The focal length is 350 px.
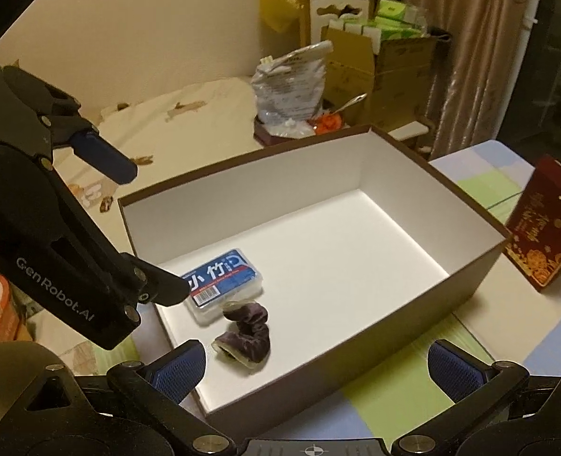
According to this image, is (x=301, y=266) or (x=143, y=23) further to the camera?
(x=143, y=23)

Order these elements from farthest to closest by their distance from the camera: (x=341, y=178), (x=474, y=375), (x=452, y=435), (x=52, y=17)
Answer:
(x=52, y=17) → (x=341, y=178) → (x=474, y=375) → (x=452, y=435)

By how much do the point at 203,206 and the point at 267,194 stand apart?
3.21 inches

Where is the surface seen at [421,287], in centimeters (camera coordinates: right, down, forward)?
(16.9, 7.1, 39.4)

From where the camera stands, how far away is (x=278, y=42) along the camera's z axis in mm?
1527

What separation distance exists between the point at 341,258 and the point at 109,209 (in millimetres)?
753

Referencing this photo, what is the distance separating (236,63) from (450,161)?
125.7 centimetres

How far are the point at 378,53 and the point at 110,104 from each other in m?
1.133

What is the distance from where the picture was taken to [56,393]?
0.069m

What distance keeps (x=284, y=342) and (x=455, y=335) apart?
194 mm

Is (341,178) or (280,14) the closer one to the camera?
(341,178)

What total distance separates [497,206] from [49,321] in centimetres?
95.4

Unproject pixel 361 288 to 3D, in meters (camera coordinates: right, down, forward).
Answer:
(0.093, 0.070, 0.394)

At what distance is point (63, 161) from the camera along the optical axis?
1.101 meters

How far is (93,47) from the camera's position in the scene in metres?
1.155

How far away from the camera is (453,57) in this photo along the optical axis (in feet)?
4.475

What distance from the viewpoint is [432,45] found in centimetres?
116.7

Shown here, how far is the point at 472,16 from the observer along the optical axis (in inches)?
46.09

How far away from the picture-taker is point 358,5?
127.0 centimetres

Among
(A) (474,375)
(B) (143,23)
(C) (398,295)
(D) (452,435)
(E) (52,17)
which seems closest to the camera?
(D) (452,435)

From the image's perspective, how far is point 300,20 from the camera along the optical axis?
125.2 cm

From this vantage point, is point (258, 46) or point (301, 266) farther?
point (258, 46)

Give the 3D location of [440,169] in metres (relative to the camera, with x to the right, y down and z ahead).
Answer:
(0.284, -0.108, 0.576)
